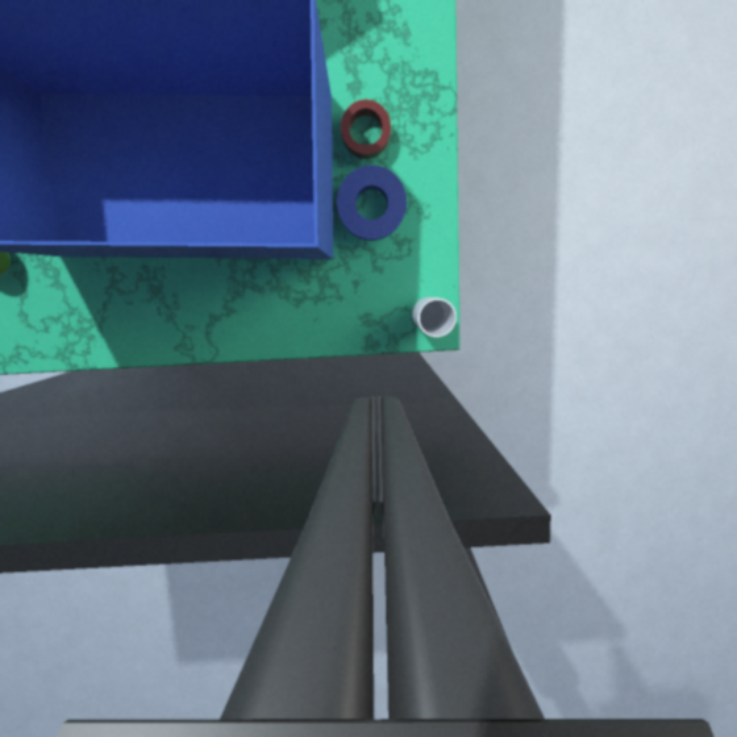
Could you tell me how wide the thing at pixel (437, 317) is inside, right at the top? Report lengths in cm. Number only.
3.3
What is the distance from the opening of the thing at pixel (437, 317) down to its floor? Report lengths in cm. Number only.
5.2
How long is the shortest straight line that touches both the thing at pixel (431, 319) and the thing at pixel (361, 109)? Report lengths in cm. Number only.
14.7
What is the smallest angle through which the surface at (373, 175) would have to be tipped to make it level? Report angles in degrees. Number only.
0
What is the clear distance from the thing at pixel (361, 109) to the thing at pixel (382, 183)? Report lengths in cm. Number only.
1.0
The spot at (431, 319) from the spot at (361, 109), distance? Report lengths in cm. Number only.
21.0
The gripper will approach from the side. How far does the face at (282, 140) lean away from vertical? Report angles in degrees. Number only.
90
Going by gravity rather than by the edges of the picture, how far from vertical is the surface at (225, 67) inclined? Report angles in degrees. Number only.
0
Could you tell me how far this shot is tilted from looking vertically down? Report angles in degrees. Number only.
11
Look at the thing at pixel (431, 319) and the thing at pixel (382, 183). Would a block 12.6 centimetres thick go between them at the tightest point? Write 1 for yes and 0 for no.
0
